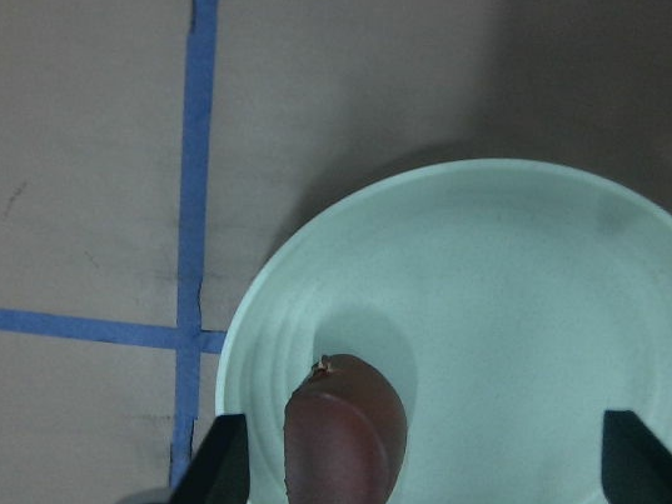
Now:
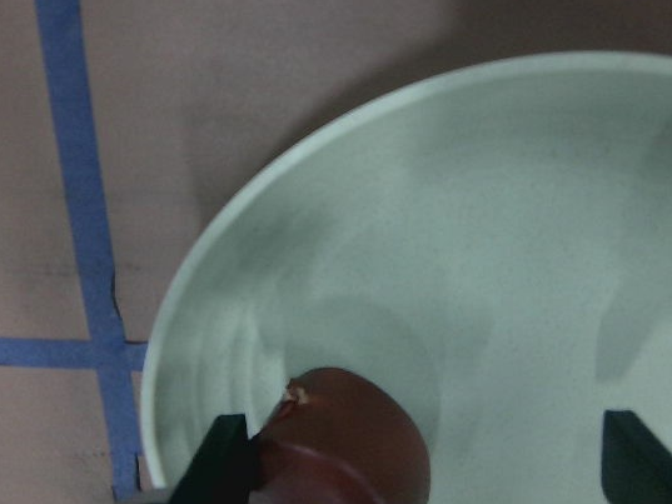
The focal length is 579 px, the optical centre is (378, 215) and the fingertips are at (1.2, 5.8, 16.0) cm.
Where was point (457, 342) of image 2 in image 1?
[431, 344]
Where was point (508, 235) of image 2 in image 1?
[469, 270]
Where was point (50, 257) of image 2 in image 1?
[161, 265]
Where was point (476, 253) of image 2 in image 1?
[447, 281]
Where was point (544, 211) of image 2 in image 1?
[493, 256]
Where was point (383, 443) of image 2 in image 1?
[378, 401]
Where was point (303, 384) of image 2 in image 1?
[329, 360]
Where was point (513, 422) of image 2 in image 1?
[469, 406]
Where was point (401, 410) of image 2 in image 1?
[391, 388]
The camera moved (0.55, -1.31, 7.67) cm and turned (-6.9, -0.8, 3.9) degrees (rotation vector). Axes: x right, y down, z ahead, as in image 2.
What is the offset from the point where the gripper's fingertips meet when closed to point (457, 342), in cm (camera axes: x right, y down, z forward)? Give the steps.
In image 1: (431, 344)
Lens distortion: small
Without the rotation = (431, 344) rotated by (6.9, 0.8, -3.9) degrees = (444, 268)
Disparity in y = 268 - 342 = -74 px
Pixels from centre = 268 - 215 = 53 px
Depth = (focal length * move down - pixels from centre * move ahead) / disparity = (579 * (-1.31) - 53 * 7.67) / (-74) = (-758.49 - 406.51) / (-74) = -1165 / (-74) = 15.7 cm
Right of the camera = (x - centre x) * depth / focal length = (457 - 378) * 15.7 / 579 = 2.1 cm
Down from the camera = (y - centre y) * depth / focal length = (342 - 215) * 15.7 / 579 = 3.4 cm
Offset = (right, down, depth) - fingertips = (2.1, 3.4, 15.7) - (1.2, 5.8, 16.0) = (0.9, -2.4, -0.3) cm
If I closed now, would that point be between the fingertips? no
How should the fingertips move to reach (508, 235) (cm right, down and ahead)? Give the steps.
In image 1: (469, 270)
Lens distortion: small
Without the rotation = (469, 270) rotated by (6.9, 0.8, -3.9) degrees = (478, 194)
Disparity in y = 194 - 235 = -41 px
Pixels from centre = 194 - 215 = -21 px
Depth = (focal length * move down - pixels from centre * move ahead) / disparity = (579 * (-1.31) - (-21) * 7.67) / (-41) = (-758.49 - (-161.07)) / (-41) = -597.42 / (-41) = 14.6 cm
Right of the camera = (x - centre x) * depth / focal length = (508 - 378) * 14.6 / 579 = 3.3 cm
Down from the camera = (y - centre y) * depth / focal length = (235 - 215) * 14.6 / 579 = 0.5 cm
Offset = (right, down, depth) - fingertips = (3.3, 0.5, 14.6) - (1.2, 5.8, 16.0) = (2.1, -5.3, -1.4) cm
If I closed now, would that point be between the fingertips? no
